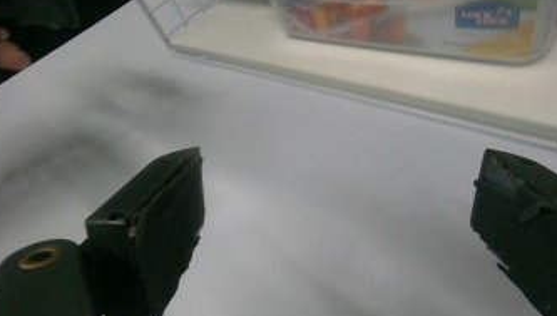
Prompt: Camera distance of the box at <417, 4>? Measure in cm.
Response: 19.1 cm

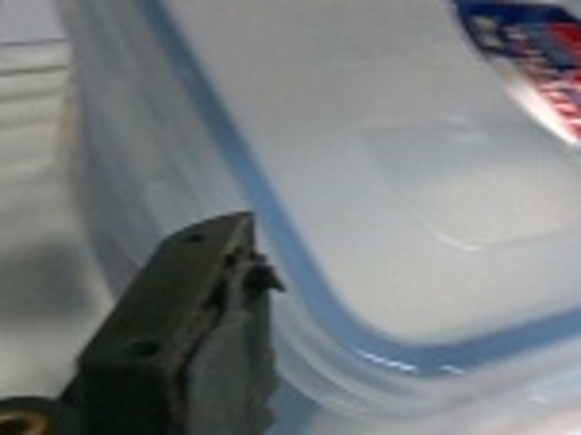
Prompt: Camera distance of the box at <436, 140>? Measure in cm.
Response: 14.8 cm

